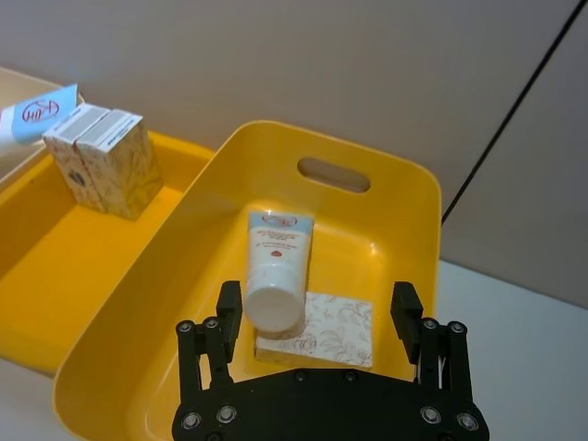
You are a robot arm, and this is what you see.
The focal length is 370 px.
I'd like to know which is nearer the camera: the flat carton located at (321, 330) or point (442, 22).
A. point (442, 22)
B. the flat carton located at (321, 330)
A
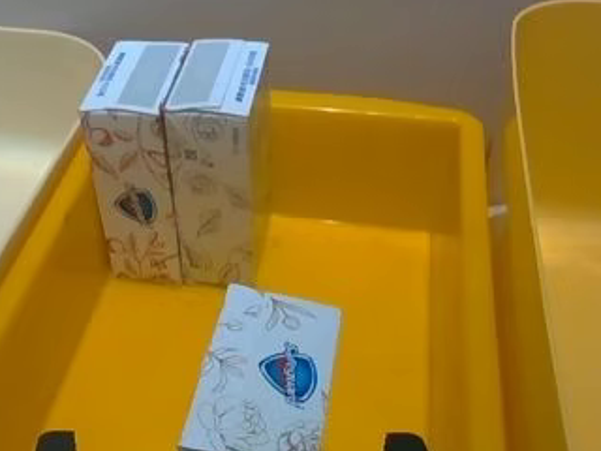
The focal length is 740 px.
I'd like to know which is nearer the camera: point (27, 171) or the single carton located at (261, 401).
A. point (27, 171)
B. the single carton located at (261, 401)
B
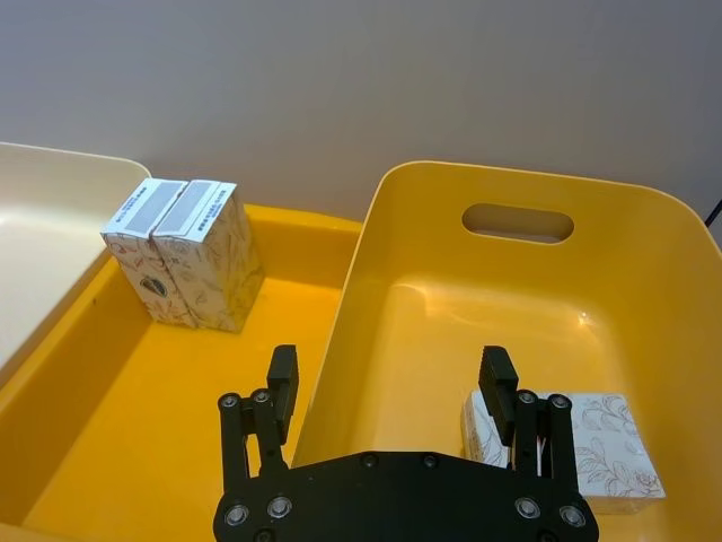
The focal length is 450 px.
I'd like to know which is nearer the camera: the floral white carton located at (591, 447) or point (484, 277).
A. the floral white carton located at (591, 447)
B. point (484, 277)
A
